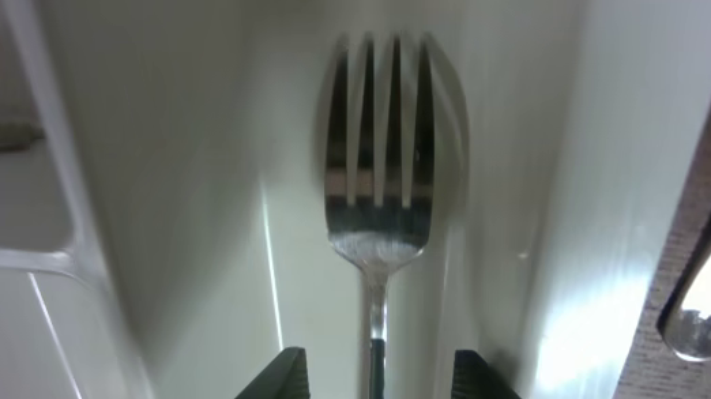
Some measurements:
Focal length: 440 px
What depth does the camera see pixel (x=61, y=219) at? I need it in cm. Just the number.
8.8
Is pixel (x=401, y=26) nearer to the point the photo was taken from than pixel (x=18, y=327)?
yes
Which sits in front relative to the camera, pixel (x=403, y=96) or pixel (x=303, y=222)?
pixel (x=403, y=96)
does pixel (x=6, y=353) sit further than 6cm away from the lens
yes
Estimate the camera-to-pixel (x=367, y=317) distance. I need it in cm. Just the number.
13.5
